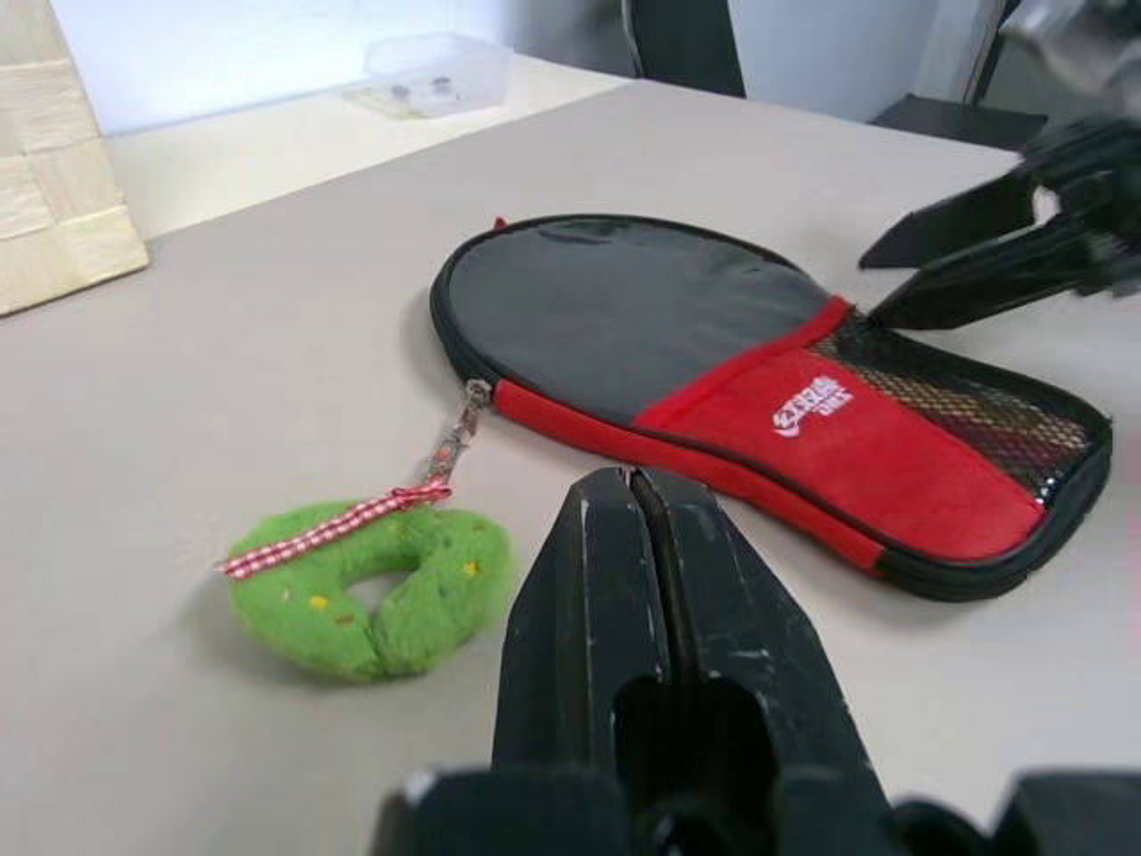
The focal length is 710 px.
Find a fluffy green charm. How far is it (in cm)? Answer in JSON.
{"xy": [298, 607], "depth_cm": 17.9}
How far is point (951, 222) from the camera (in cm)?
32.0
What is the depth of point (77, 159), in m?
0.317
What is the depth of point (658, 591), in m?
0.067
